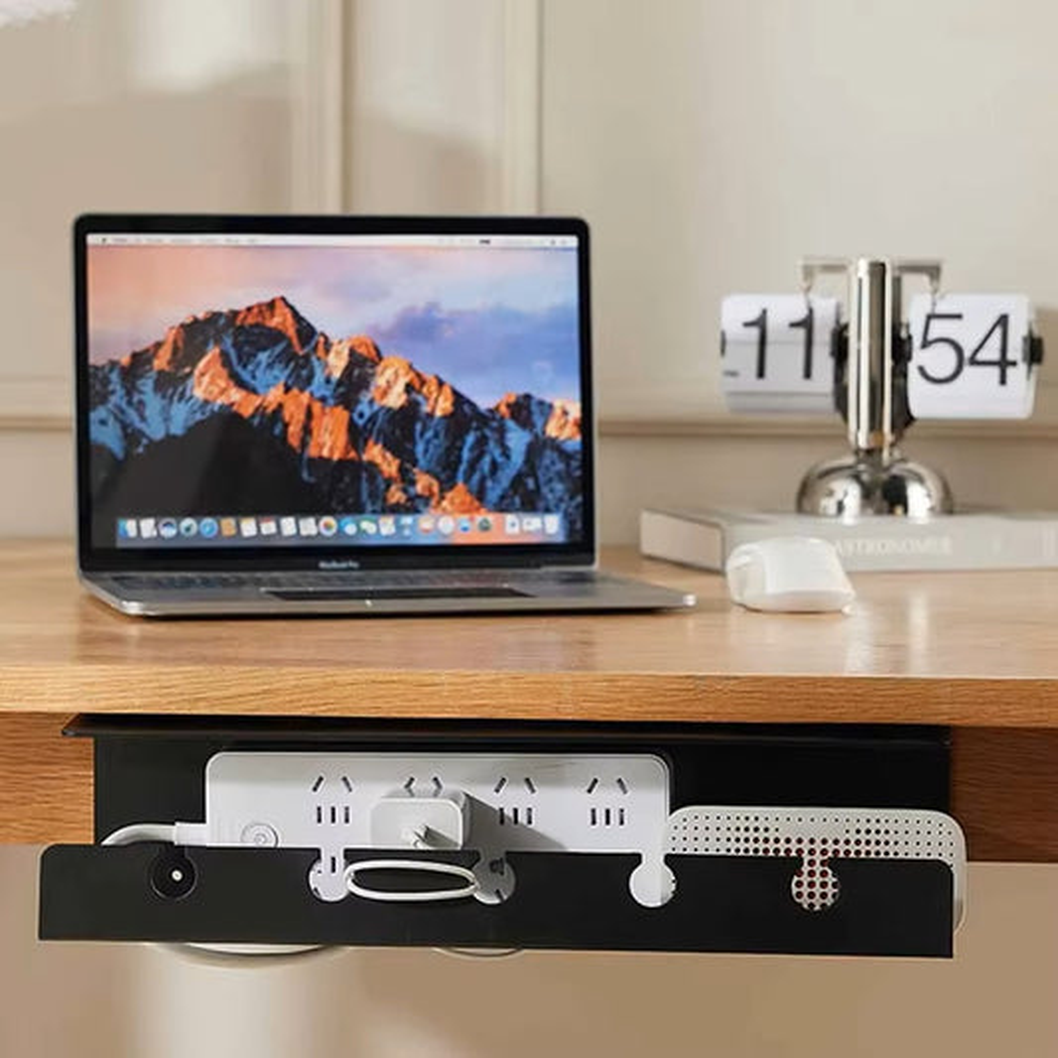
Measured from the camera, the farther of the laptop and the white adapter is the laptop.
distance from the white computer mouse near column 789, row 576 to the white adapter near column 421, row 822 is roughly 1.0 feet
The distance between the lens and the laptop keyboard is 5.8 feet.
